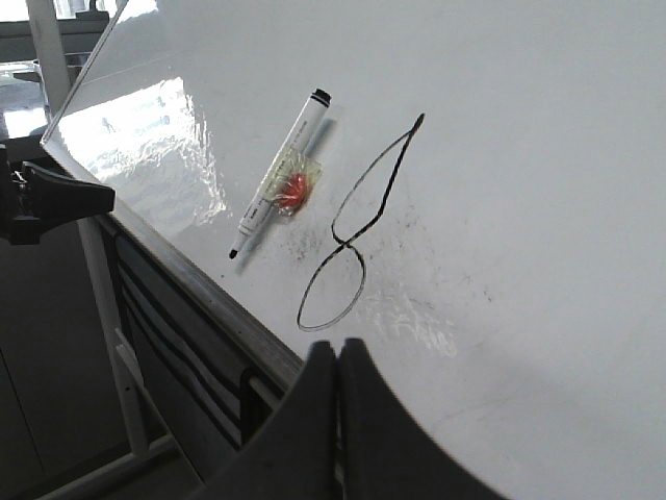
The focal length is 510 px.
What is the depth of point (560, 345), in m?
0.227
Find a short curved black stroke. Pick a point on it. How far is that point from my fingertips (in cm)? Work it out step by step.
Where the fingertips would meet: pixel (340, 377), depth ≈ 11.7 cm
Short curved black stroke: pixel (343, 244), depth ≈ 33.2 cm
Ahead = object depth − fingertip depth = 33.2 − 11.7 = 21.5 cm
Right of the fingertips ≈ 0.4 cm
Down from the fingertips ≈ -2.9 cm
Straight-line distance = √(ahead² + right² + down²) = √(21.5² + 0.4² + (-2.9)²) = 21.7 cm
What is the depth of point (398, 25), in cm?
37.4
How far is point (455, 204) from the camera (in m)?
0.289
